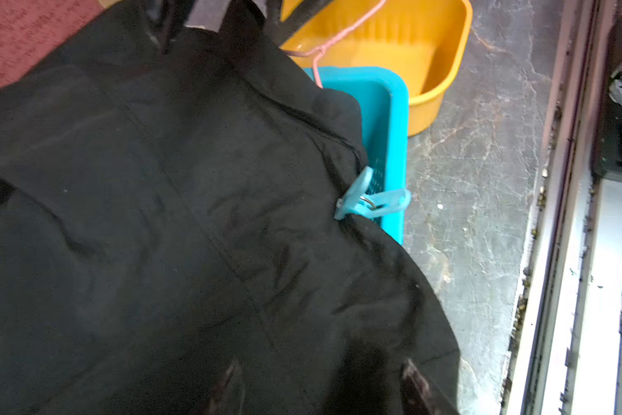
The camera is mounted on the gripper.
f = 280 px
Answer right or left: which side of the gripper is the teal basket at pixel (375, 86) on in the image?
right

If the goal is to widen the gap to the teal basket at pixel (375, 86), should the gripper travel up or down in the image?
down

In the image, which vertical direction moves the gripper toward the teal clothespin at pixel (383, 203)?
up

If the gripper moves 4 centimeters forward, will its fingertips overshoot the teal clothespin at pixel (383, 203)?
Nope.

Gripper stays still; the teal clothespin at pixel (383, 203) moves. Left or right in the image to align?
left

